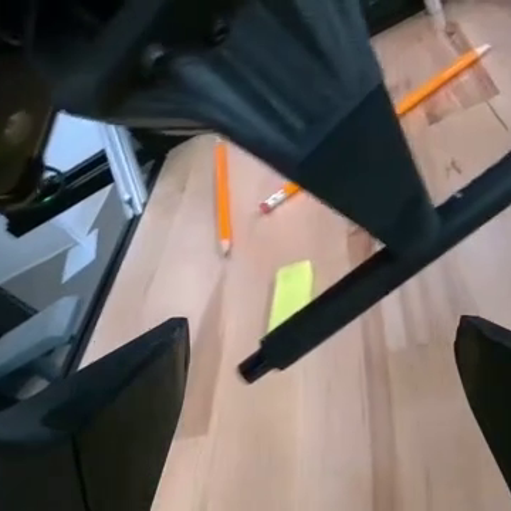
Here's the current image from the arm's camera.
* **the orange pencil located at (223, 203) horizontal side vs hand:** left
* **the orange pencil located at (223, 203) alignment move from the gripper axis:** 0.06 meters left; 0.03 meters down
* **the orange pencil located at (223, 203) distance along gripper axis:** 0.25 meters
